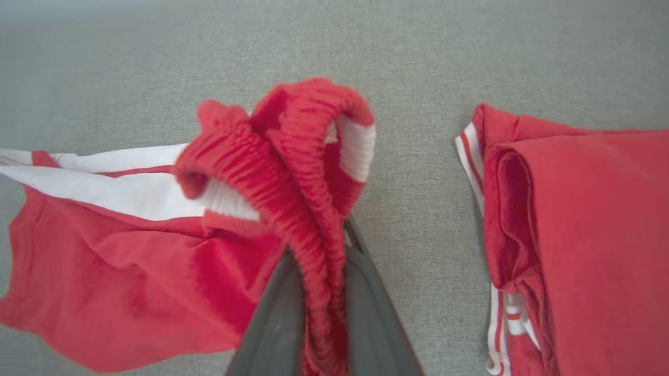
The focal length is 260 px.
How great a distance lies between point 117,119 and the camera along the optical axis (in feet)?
0.70

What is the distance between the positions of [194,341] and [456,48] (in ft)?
0.95

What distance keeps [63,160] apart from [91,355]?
0.16m

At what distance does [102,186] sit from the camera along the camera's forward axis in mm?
181

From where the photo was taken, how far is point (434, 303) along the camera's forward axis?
0.17 metres

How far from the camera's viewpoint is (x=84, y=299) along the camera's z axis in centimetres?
16.6

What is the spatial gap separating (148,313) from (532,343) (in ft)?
0.77

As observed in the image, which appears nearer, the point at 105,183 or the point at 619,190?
the point at 619,190

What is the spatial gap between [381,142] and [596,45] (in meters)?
0.21

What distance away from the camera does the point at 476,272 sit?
0.557 feet

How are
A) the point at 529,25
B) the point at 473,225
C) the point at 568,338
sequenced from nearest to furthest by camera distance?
the point at 568,338 < the point at 473,225 < the point at 529,25

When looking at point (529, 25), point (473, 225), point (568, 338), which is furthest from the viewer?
point (529, 25)

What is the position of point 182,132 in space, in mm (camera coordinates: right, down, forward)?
(-123, -60, 204)

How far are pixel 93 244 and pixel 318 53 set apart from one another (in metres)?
0.22

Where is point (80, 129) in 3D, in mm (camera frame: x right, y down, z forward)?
(-222, -68, 214)

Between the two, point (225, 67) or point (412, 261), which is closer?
point (412, 261)

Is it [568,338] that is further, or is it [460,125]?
[460,125]

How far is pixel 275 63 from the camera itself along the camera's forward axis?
216 mm

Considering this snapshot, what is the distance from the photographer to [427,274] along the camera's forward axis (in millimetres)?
172

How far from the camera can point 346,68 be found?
0.21 m

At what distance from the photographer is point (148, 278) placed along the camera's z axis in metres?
0.16

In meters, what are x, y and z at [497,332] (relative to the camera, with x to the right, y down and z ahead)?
(0.103, 0.079, 0.158)

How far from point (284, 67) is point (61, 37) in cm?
25.7
